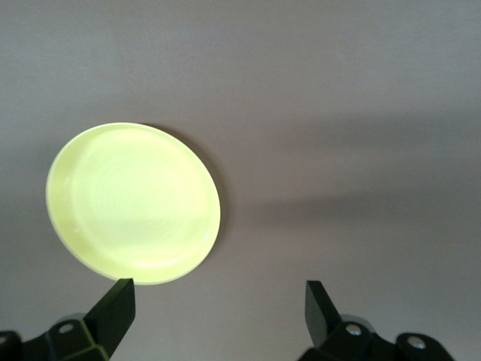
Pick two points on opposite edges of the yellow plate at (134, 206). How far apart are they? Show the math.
Actual size ≈ 18.3 cm
Edge pixels: (46, 186), (219, 219)
Size in the image = √((219 - 46)² + (219 - 186)²) = 176 px
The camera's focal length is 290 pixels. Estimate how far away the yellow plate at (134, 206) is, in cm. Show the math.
Depth = focal length · actual size / size in the image = 290 · 18.3 / 176 = 30.2 cm
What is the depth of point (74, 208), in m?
0.316
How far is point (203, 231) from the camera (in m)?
0.317
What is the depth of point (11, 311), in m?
0.373
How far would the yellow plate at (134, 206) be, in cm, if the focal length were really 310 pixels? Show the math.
Depth = focal length · actual size / size in the image = 310 · 18.3 / 176 = 32.2 cm
